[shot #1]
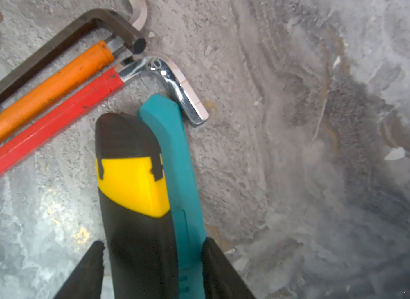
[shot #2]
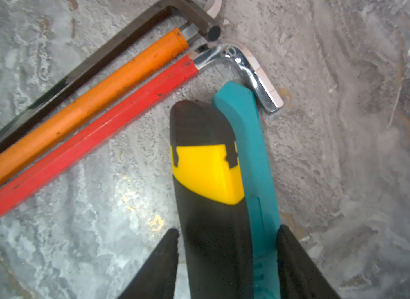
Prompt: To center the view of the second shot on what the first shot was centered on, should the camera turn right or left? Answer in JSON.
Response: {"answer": "right"}

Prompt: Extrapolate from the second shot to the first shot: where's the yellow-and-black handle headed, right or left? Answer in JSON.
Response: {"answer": "left"}

